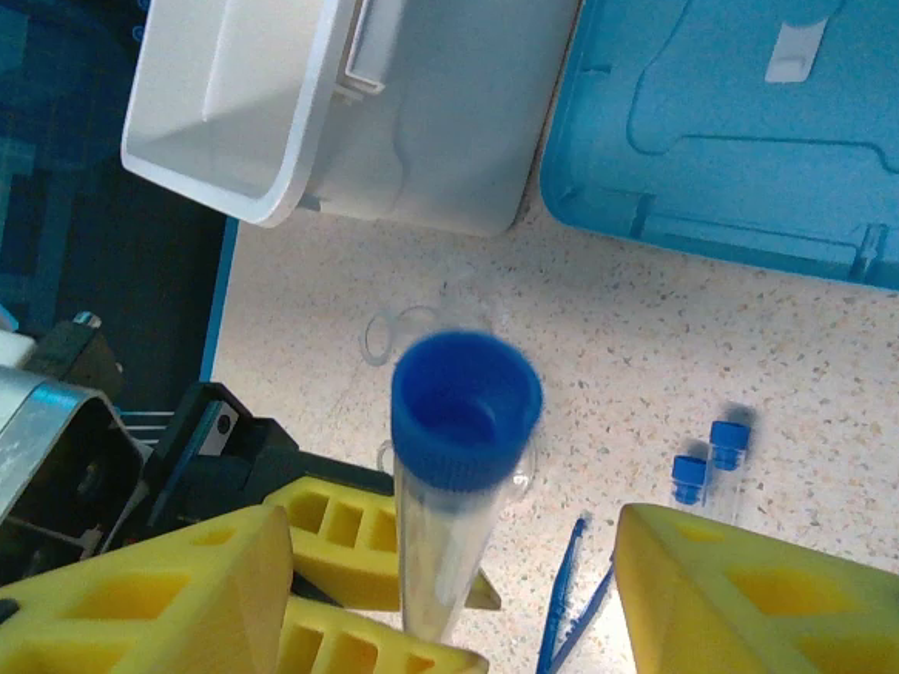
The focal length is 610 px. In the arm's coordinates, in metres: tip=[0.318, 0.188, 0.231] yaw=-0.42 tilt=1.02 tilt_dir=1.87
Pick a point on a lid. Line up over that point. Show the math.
Lid: at (744, 117)
Where the gripper would land: (855, 481)
Offset right in the image: about -0.019 m
Offset up in the image: about 0.166 m
Image right, in the arm's axes = (cos(yaw), sin(yaw)) = (cos(-0.42), sin(-0.42)) = (0.913, -0.408)
Image up, in the arm's axes = (-sin(yaw), cos(yaw)) = (0.408, 0.913)
Move = offset right * image right + offset up * image up = -0.019 * (0.913, -0.408) + 0.166 * (0.408, 0.913) = (0.050, 0.159) m
Goal = tip + move = (0.318, 0.188) + (0.050, 0.159) = (0.368, 0.347) m
Length of the move = sqrt(0.050^2 + 0.159^2) = 0.167 m
Lined up before moving (within 0.02 m)? 0.167 >= 0.02, so no
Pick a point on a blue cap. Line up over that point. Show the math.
Blue cap: at (466, 389)
Where the gripper would land: (855, 481)
Offset right in the image: about 0.022 m, after correcting for the viewing angle (in raw pixels, the point is left of the landing spot)
Offset up in the image: about 0.019 m
Image right, in the arm's axes = (cos(yaw), sin(yaw)) = (cos(-0.42), sin(-0.42)) = (0.913, -0.408)
Image up, in the arm's axes = (-sin(yaw), cos(yaw)) = (0.408, 0.913)
Move = offset right * image right + offset up * image up = 0.022 * (0.913, -0.408) + 0.019 * (0.408, 0.913) = (0.028, 0.008) m
Goal = tip + move = (0.318, 0.188) + (0.028, 0.008) = (0.346, 0.196) m
Length of the move = sqrt(0.028^2 + 0.008^2) = 0.029 m
Lined up before moving (within 0.02 m)? 0.029 >= 0.02, so no
